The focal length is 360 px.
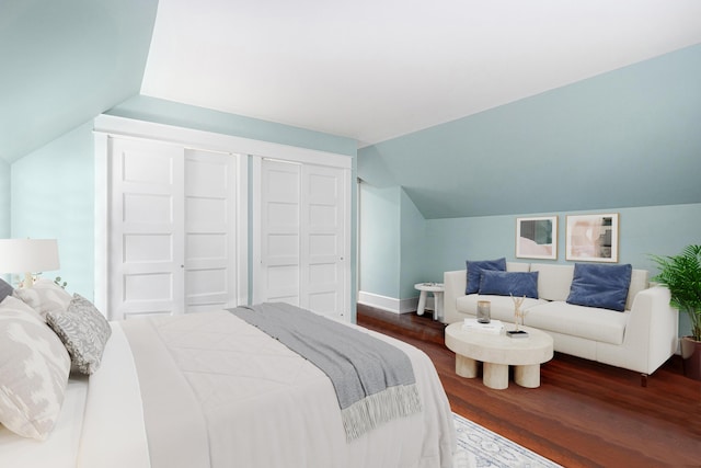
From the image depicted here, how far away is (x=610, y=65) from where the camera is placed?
8.81 ft

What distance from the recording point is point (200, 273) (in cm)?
364

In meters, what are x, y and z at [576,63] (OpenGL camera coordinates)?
(1.65, 1.25, -2.62)

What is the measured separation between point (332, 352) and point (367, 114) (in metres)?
2.72

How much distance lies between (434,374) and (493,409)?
3.51 ft

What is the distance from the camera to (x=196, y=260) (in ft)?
11.8

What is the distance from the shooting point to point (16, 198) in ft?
10.1

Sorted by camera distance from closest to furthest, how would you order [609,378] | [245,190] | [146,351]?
[146,351] < [609,378] < [245,190]

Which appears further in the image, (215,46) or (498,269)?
(498,269)

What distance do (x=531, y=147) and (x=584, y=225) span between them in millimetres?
1218

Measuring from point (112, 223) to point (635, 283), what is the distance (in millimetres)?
5004

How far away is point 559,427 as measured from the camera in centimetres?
226

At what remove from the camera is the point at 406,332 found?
4520mm

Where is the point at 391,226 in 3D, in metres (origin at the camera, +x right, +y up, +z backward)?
(0.66, 0.12, -5.80)

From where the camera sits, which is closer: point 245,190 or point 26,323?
point 26,323

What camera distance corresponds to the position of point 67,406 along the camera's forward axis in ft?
4.13

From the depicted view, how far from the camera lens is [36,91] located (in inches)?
85.7

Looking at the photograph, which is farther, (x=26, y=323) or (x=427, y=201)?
(x=427, y=201)

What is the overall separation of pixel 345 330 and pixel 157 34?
2.18m

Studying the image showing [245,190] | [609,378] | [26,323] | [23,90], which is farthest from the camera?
[245,190]

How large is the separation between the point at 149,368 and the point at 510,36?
2.68 meters

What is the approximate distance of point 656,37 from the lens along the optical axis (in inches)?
90.7

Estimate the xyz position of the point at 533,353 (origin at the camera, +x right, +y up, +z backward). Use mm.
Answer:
(1400, -911, -2734)
